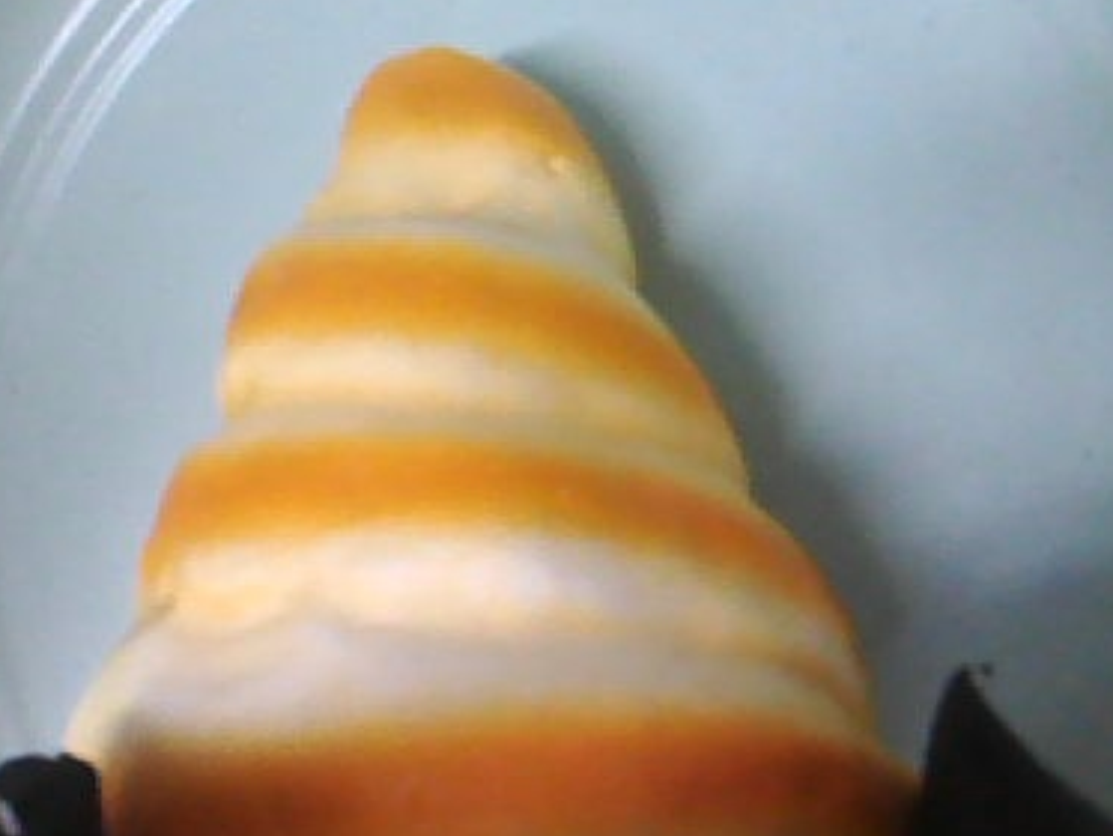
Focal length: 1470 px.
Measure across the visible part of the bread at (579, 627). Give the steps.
True span ≈ 6.2 cm
Edge pixels: (135, 627), (848, 627)
Span in the image = 848 - 135 = 713 px
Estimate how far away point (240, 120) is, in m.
0.204
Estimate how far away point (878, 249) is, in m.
0.166
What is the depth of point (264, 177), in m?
0.203
